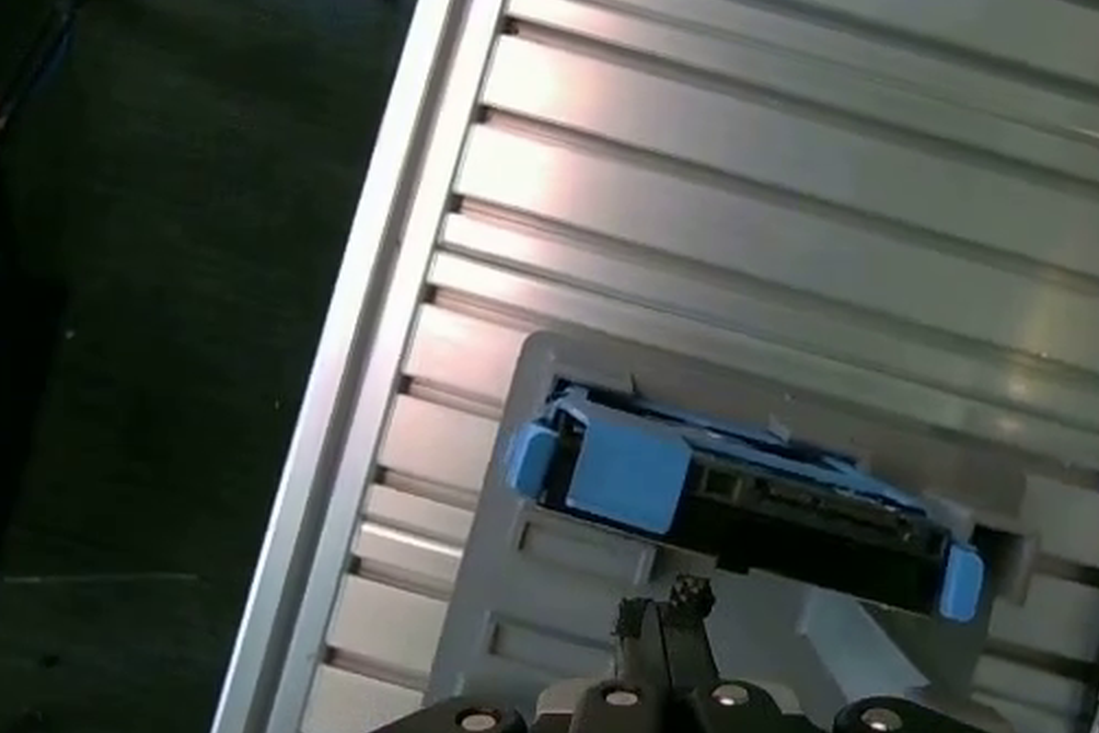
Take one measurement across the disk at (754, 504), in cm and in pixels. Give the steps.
Actual size ≈ 11.4 cm
Edge pixels: (519, 433), (984, 575)
Apparent size = √((984 − 519)² + (575 − 433)²) = 486 px
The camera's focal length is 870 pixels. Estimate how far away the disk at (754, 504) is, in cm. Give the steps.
Distance from the camera = focal length × actual size ÷ apparent size = 870 × 11.4 ÷ 486 = 20.4 cm
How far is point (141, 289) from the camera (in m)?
1.189
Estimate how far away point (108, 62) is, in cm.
120.2
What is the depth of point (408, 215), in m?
0.376
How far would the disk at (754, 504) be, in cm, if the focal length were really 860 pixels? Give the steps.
Distance from the camera = focal length × actual size ÷ apparent size = 860 × 11.4 ÷ 486 = 20.2 cm
